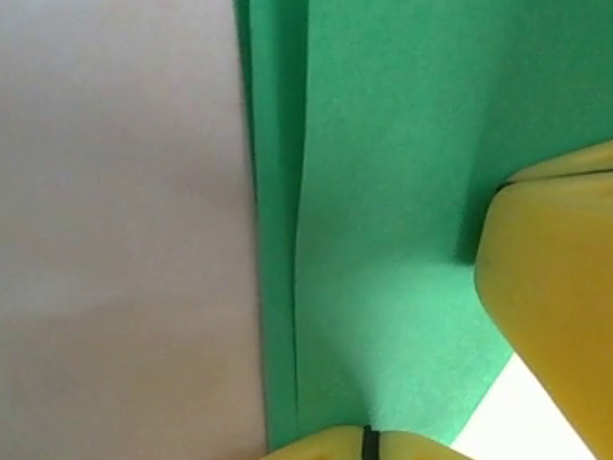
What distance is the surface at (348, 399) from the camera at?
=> 9.1 centimeters
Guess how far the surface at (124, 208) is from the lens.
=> 6.8 centimeters
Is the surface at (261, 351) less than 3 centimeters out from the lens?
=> nope
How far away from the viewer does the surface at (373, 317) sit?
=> 8.7 centimeters
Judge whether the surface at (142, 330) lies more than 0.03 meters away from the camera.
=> yep
